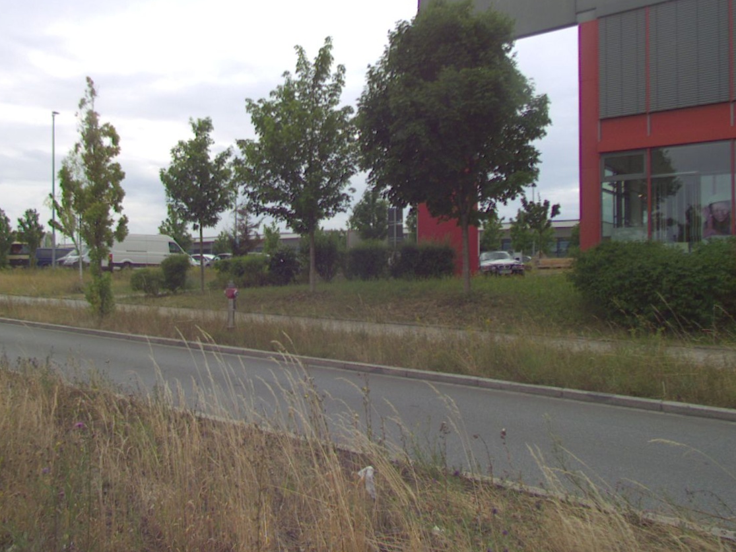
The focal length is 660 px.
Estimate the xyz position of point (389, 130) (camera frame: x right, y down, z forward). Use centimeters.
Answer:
(53, -370, 1733)

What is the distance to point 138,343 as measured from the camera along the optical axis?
1300 centimetres

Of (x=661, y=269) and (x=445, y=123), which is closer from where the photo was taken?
(x=661, y=269)

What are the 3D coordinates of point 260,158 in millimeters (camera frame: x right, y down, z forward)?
(-3205, -3388, 19221)

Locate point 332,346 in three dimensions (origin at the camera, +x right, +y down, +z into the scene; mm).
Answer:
(-626, 1154, 11159)

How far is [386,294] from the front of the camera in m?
20.1

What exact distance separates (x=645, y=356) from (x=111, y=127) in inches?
516

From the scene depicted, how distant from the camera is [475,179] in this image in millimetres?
17664

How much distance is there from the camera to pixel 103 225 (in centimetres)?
1583

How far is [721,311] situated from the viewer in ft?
48.6

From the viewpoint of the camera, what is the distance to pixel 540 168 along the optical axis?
18.1 meters

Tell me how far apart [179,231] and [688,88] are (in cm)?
4439

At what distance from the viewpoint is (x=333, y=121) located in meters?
20.7

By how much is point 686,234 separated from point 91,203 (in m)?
19.9

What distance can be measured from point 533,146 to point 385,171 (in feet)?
14.4

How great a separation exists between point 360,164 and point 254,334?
324 inches

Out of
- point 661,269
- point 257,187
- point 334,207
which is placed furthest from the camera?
point 334,207

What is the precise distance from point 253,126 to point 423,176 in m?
5.99

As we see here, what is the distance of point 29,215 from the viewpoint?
142 ft

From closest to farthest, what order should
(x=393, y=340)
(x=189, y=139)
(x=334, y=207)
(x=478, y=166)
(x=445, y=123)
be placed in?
(x=393, y=340)
(x=445, y=123)
(x=478, y=166)
(x=334, y=207)
(x=189, y=139)

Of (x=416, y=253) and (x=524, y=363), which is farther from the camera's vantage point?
(x=416, y=253)

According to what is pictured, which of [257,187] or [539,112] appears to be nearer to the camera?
[539,112]

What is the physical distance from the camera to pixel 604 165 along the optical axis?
76.7 feet
